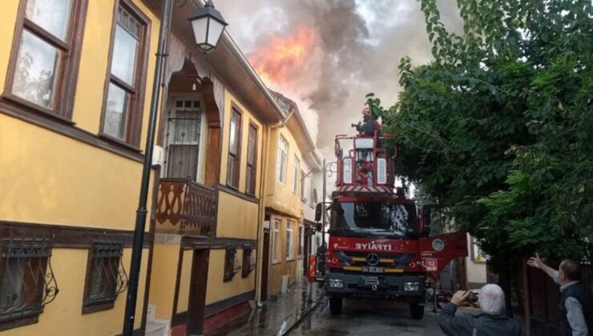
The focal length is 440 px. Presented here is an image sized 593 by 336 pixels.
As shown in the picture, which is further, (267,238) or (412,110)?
(267,238)

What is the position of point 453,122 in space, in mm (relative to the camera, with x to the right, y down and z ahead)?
(2801, -805, 7824)

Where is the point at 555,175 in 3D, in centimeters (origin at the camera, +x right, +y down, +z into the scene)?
(294, 9, 499)

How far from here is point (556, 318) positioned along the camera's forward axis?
6512 mm

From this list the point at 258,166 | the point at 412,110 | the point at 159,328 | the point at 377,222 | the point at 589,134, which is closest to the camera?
the point at 589,134

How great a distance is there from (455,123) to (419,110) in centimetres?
123

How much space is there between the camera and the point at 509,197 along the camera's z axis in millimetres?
5816

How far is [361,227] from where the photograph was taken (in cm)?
1145

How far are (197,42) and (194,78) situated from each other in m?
4.32

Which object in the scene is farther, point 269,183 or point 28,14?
point 269,183

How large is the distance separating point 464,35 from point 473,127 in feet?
5.57

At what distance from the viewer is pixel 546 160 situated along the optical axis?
456 cm

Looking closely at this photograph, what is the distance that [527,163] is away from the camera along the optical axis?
15.3 ft

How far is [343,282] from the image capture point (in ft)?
36.2

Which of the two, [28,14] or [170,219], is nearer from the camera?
[28,14]

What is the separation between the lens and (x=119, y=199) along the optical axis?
6297 mm

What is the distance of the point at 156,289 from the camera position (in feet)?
26.2

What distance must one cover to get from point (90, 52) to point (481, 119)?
5936 mm

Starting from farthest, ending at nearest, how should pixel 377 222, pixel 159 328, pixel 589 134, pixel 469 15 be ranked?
pixel 377 222 > pixel 159 328 > pixel 469 15 > pixel 589 134

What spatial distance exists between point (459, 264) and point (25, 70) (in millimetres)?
19121

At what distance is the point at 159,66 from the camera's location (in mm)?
4734

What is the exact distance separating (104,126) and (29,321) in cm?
268

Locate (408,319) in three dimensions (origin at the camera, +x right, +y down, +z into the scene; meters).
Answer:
(3.10, 4.22, 12.21)
